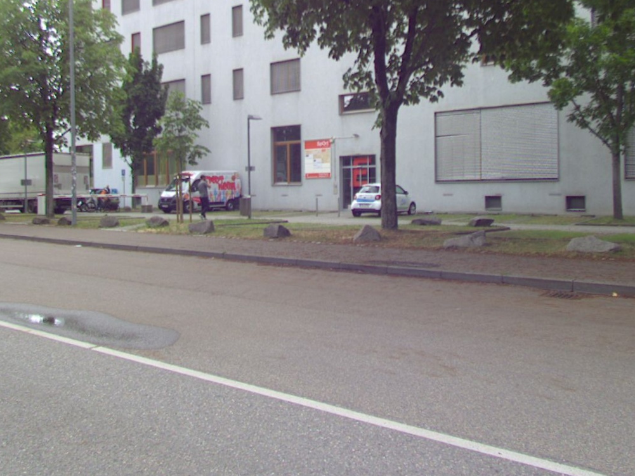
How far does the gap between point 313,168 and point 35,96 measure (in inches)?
657

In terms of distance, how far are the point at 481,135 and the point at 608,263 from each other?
20.6m

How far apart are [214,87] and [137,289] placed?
32.6 metres

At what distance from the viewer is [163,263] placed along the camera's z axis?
12.9 meters

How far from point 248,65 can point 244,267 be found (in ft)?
93.9

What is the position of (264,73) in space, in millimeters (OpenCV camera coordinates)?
(-3236, -9734, 37800)

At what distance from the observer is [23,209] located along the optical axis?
122 ft

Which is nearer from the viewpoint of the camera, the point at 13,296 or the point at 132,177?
the point at 13,296

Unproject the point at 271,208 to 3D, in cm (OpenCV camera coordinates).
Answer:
(-278, -172, 3807)

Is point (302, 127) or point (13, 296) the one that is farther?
point (302, 127)

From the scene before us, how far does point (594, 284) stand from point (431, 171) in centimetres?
2317

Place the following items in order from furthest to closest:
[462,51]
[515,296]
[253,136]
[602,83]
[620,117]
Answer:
1. [253,136]
2. [602,83]
3. [620,117]
4. [462,51]
5. [515,296]

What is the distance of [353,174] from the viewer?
3484 cm

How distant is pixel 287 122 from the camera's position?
3697 centimetres

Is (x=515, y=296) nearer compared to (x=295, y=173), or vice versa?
(x=515, y=296)

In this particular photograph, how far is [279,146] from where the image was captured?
3772 cm

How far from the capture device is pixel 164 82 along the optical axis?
142ft

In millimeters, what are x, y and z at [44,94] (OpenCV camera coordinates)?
(-10695, -5420, 23680)

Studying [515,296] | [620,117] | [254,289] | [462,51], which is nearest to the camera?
[515,296]

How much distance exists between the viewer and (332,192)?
116 ft

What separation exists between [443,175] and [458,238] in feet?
58.1

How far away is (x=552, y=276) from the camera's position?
31.5ft

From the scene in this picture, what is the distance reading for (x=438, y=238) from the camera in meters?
14.6
